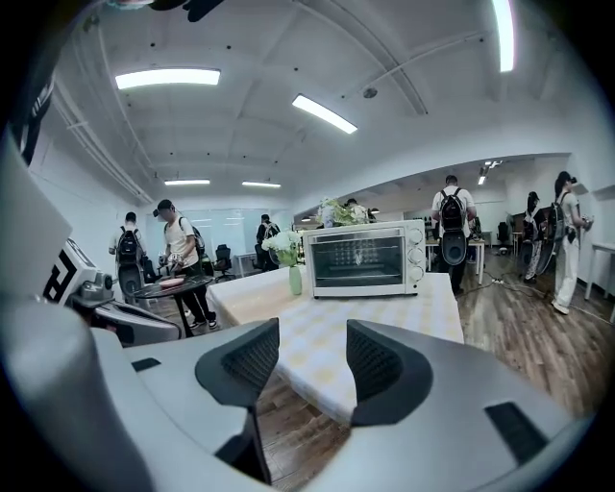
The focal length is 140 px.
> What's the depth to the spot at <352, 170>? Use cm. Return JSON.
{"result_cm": 367.7}
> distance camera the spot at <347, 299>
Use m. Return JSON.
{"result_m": 0.541}
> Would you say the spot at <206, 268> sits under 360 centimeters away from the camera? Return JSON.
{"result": true}
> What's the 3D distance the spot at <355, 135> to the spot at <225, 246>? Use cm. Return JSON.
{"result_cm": 516.0}
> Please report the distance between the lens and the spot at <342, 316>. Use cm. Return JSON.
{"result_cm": 42.1}
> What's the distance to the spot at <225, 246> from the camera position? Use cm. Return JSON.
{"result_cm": 446.0}
